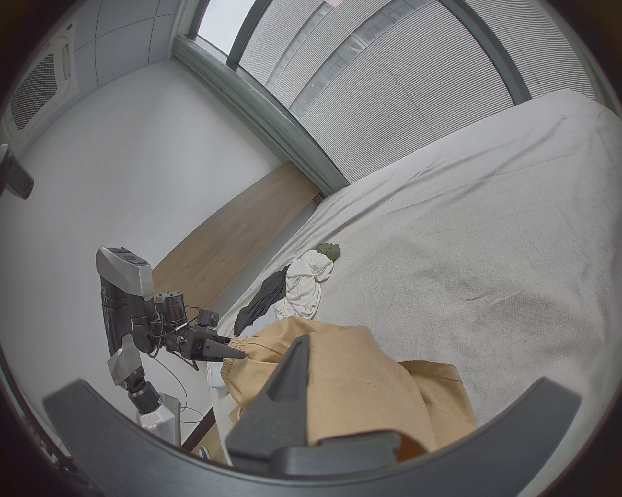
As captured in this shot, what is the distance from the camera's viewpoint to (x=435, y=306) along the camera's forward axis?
0.645ft

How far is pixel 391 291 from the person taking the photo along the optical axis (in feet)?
0.920

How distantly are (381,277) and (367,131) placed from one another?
44.66 inches

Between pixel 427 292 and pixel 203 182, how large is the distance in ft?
4.341

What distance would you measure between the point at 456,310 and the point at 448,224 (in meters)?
0.191

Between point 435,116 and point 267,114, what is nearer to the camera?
point 435,116

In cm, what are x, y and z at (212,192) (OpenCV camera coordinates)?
(-68.6, -39.5, 103.0)

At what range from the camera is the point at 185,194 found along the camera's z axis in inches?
36.34

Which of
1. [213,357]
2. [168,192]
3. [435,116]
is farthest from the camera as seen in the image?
[168,192]

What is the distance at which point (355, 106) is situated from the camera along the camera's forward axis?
912 millimetres

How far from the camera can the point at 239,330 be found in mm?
526

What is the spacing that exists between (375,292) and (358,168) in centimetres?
118.9

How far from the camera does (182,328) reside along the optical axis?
0.832 ft

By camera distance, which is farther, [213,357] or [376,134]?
[376,134]

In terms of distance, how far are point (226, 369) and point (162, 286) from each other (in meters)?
0.847

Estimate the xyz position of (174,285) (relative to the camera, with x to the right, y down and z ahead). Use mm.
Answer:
(-755, 200, 760)

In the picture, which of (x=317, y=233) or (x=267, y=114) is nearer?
(x=317, y=233)

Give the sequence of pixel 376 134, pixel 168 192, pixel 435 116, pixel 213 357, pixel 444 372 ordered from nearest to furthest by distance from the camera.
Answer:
pixel 444 372, pixel 213 357, pixel 435 116, pixel 168 192, pixel 376 134

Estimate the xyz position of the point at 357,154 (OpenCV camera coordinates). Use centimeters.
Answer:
(35.9, -72.2, 115.4)

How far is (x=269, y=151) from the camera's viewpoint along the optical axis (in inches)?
53.79

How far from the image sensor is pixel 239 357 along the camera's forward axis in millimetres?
211

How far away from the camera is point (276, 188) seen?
1.238 metres

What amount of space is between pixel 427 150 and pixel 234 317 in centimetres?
125.4
